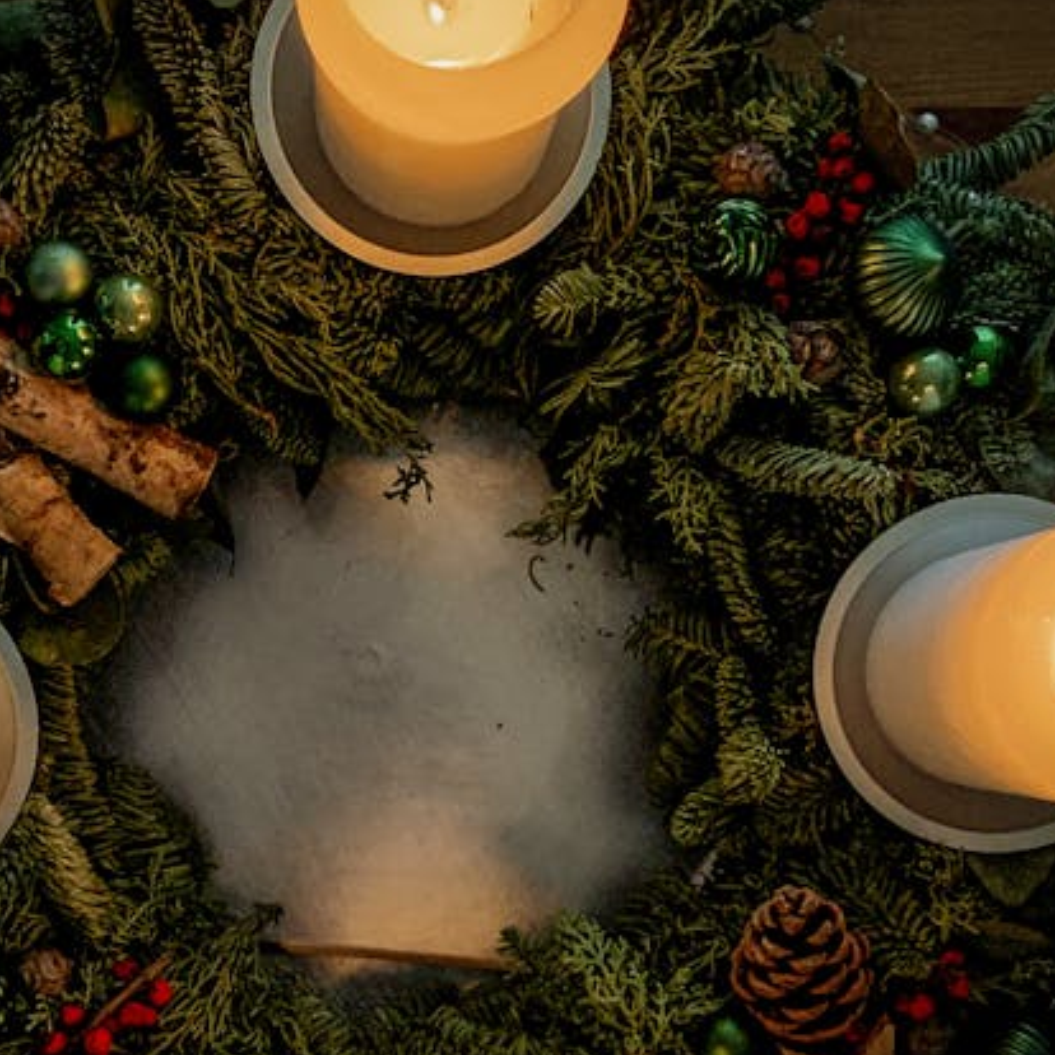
Tell me the distance between the camera and the candle holder at x=857, y=709.
=> 67.7 centimeters
Need depth of the pine cone at x=803, y=974 from the camera.
=> 65.4 centimeters
Find the depth of the point at x=245, y=301.
=> 67.1 centimeters
